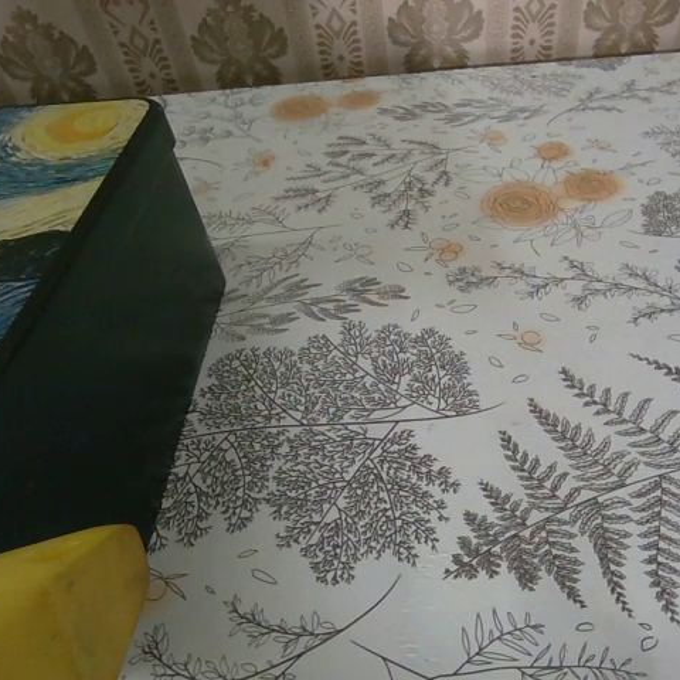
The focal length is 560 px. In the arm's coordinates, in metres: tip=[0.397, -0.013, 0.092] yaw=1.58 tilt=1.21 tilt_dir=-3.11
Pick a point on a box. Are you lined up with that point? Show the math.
Box: at (87, 369)
Where the gripper would land if lowered straight down: (439, 668)
Offset right in the image ≈ -0.089 m
Offset up in the image ≈ 0.059 m
Image right, in the arm's axes = (cos(yaw), sin(yaw)) = (cos(1.58), sin(1.58)) = (-0.009, 1.000)
Image up, in the arm's axes = (-sin(yaw), cos(yaw)) = (-1.000, -0.009)
Move = offset right * image right + offset up * image up = -0.089 * (-0.009, 1.000) + 0.059 * (-1.000, -0.009) = (-0.058, -0.090) m
Goal = tip + move = (0.397, -0.013) + (-0.058, -0.090) = (0.339, -0.103) m
Distance to move = sqrt((-0.058)^2 + (-0.090)^2) = 0.107 m
Lined up (within 0.02 m)? 0.107 >= 0.02, so no
